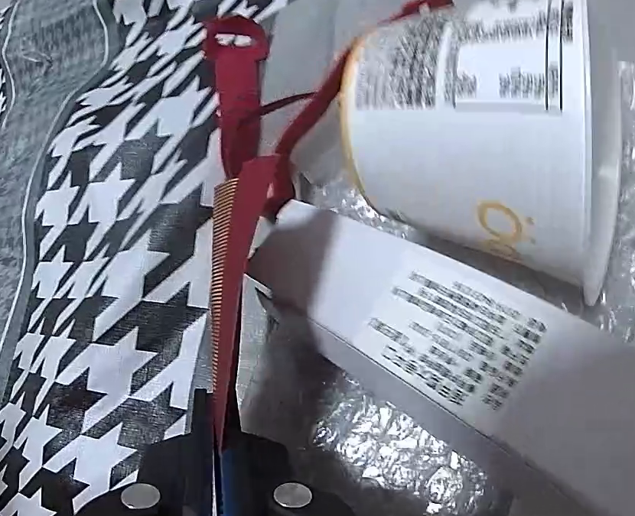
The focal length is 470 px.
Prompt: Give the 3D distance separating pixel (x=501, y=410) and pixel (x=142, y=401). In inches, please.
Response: roughly 4.9 inches

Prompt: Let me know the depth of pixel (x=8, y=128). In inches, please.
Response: I'd estimate 10.7 inches.

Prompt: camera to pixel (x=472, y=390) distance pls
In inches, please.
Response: 3.3 inches or so.

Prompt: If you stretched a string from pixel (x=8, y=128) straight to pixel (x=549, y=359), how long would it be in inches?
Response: roughly 13.4 inches

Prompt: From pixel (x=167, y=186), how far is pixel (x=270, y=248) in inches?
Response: Looks like 2.4 inches.

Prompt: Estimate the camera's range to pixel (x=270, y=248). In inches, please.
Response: 5.2 inches.

